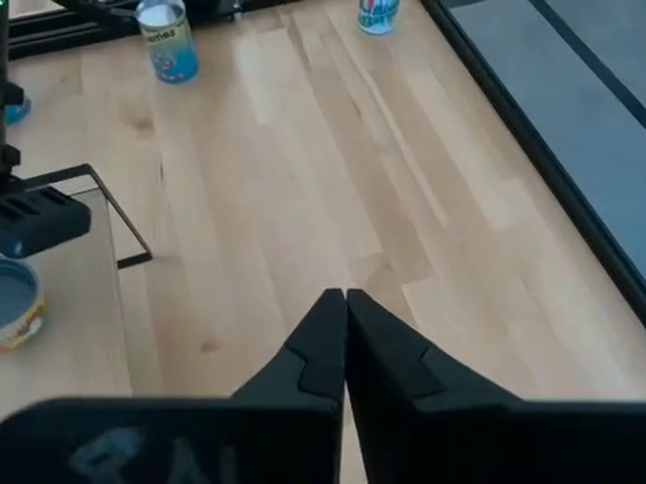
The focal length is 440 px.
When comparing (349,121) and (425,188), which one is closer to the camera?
(425,188)

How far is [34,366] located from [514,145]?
2.014 feet

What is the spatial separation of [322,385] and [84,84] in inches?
28.76

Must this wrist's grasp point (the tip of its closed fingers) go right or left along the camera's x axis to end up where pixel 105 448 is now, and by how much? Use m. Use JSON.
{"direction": "left", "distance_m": 0.021}

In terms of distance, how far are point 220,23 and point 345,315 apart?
0.747m

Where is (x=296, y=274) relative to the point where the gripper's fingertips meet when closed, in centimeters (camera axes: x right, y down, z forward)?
(-3.5, 2.1, 40.7)

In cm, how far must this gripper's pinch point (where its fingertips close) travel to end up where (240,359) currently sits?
38.6

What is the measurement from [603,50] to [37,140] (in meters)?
2.239

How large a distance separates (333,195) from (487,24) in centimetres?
186.5

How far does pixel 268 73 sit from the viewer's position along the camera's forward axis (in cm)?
66.3

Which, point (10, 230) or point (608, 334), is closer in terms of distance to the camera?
point (10, 230)

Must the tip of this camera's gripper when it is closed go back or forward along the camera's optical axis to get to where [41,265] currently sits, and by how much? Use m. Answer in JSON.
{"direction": "forward", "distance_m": 0.240}

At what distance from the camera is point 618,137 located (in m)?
1.744

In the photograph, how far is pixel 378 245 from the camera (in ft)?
1.771

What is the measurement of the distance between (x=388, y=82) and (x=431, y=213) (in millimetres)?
230

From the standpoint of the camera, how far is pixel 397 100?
2.131ft

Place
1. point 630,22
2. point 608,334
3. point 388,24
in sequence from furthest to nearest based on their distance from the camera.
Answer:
point 630,22 → point 388,24 → point 608,334

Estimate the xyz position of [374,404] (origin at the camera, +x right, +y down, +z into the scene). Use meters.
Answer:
(0.009, 0.028, 0.077)

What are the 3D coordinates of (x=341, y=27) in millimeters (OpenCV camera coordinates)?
(29, -353, 717)

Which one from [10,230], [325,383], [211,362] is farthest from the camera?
[211,362]

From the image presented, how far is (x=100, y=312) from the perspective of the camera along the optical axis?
33.4 cm

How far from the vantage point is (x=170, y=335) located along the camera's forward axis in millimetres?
476

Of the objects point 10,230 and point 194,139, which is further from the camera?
point 194,139

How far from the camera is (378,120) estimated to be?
0.631 meters

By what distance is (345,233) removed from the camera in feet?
1.789

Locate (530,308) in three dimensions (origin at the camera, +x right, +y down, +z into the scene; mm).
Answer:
(237, 76, 513)

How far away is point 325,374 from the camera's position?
0.217ft
